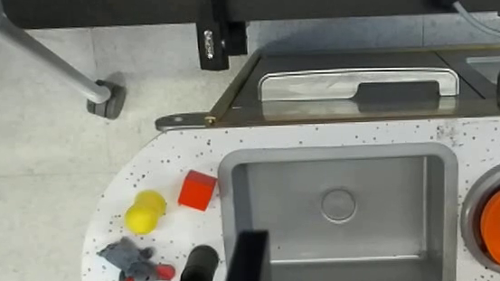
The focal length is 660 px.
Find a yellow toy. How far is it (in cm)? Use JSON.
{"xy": [145, 212], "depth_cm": 70.3}
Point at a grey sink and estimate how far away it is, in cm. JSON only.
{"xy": [341, 212], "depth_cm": 79.1}
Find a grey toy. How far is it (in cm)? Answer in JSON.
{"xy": [134, 264], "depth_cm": 73.1}
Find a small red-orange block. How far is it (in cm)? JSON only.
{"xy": [199, 191], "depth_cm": 66.1}
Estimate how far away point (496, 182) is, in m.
0.705
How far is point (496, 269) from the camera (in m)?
0.729
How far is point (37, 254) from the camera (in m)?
1.373
